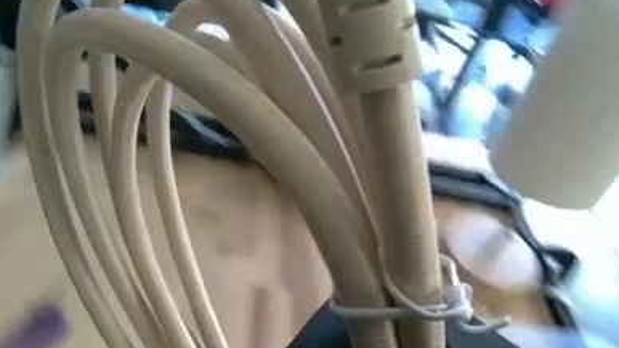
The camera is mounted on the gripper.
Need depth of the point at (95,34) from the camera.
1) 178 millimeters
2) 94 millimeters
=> 2
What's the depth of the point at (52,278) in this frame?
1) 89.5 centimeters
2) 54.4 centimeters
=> 2
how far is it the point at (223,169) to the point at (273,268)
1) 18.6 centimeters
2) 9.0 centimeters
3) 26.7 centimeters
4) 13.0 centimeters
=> 1
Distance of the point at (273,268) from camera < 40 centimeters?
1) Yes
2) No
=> 2
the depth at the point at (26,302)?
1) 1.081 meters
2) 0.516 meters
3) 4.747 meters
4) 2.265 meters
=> 2
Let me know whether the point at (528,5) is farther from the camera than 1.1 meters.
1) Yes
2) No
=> 1
